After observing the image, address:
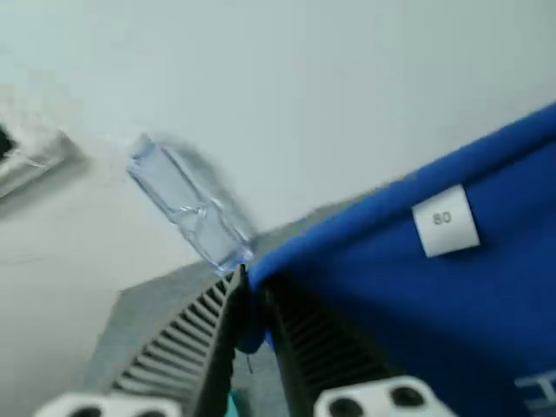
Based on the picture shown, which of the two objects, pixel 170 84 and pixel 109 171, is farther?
pixel 109 171

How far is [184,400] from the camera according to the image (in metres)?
0.08

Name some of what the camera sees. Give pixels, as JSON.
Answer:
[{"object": "small white label", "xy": [442, 221]}]

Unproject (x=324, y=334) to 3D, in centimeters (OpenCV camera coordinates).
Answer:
(1.2, 3.1, 9.7)

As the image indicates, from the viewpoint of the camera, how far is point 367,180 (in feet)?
1.80

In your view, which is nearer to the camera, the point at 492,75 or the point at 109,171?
the point at 492,75

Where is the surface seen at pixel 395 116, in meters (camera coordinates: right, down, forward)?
(0.151, -0.117, 0.495)

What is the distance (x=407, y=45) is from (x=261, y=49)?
16.7 cm

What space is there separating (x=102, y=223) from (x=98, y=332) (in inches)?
10.74

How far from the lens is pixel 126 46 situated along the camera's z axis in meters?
0.46

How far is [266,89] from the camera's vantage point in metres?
0.48

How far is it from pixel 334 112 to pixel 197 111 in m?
0.17

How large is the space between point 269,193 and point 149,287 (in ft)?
0.88

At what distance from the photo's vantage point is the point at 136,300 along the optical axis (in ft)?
2.12

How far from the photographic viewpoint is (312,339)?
3.78 inches

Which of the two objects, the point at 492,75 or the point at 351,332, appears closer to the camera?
the point at 351,332

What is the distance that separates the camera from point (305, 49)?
1.492 feet

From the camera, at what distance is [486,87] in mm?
469
